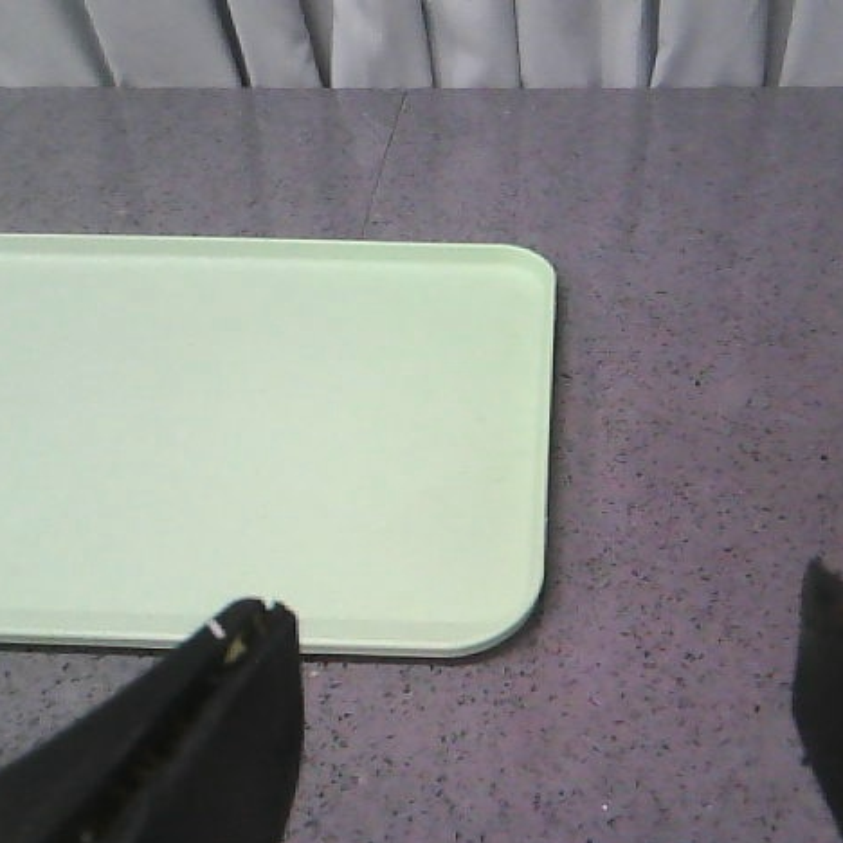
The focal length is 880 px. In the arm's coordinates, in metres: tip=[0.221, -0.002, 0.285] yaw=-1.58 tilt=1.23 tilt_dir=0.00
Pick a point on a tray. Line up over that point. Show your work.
Tray: at (199, 424)
Spot straight below the gripper: below the picture
Offset right in the picture ≈ -0.158 m
Offset up in the picture ≈ 0.238 m
Picture right, in the arm's axes = (cos(yaw), sin(yaw)) = (cos(-1.58), sin(-1.58)) = (-0.009, -1.000)
Picture up, in the arm's axes = (-sin(yaw), cos(yaw)) = (1.000, -0.009)
Move = offset right × picture right + offset up × picture up = -0.158 × (-0.009, -1.000) + 0.238 × (1.000, -0.009) = (0.239, 0.156) m
Target = tip + move = (0.221, -0.002) + (0.239, 0.156) = (0.460, 0.154) m
Distance to move = √(0.239² + 0.156²) = 0.285 m
Lined up before the move (within 0.02 m)? 0.285 ≥ 0.02, so no
